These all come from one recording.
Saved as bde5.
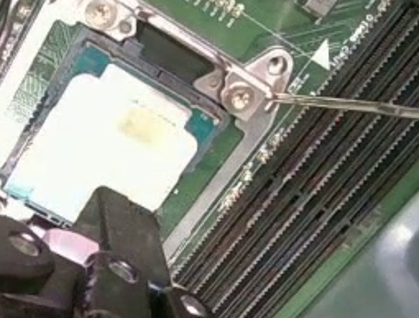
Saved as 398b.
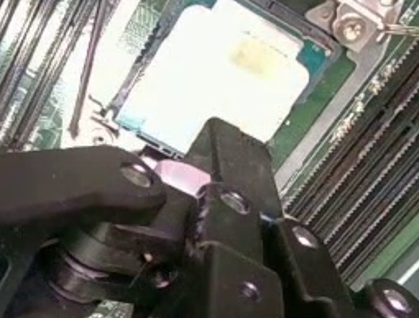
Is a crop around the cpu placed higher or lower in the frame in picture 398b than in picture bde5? Higher
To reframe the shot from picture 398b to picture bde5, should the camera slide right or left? Right
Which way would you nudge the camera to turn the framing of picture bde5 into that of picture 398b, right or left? Left
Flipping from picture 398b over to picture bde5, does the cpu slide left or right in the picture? Left
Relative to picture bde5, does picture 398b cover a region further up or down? Down
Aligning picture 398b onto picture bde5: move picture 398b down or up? Down
